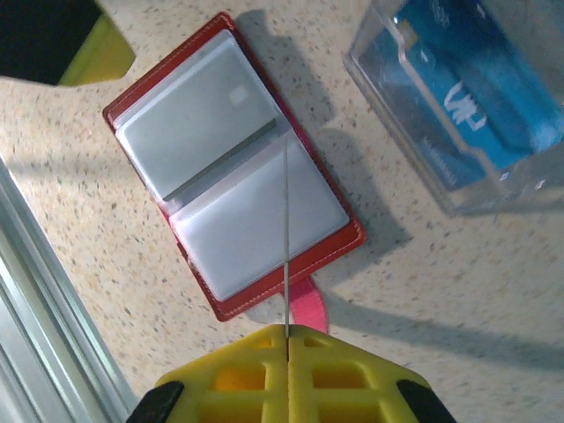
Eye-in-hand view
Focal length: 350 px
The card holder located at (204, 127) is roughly 9.8 cm across.
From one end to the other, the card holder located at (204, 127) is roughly 15.6 cm.
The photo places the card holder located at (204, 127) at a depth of 20.2 cm.
